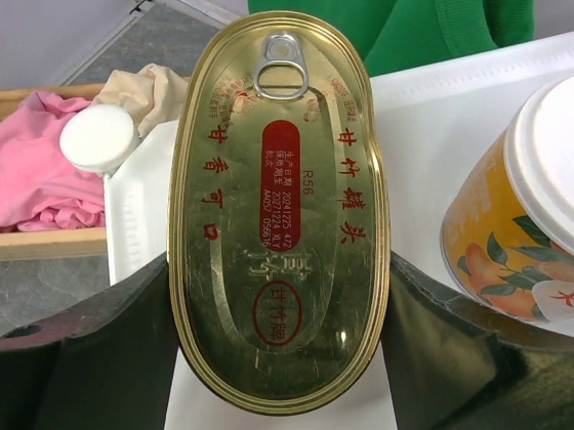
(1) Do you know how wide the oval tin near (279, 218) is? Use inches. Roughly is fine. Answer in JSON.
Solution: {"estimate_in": 3}
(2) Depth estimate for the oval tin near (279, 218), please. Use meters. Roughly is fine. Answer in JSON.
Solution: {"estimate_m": 0.13}
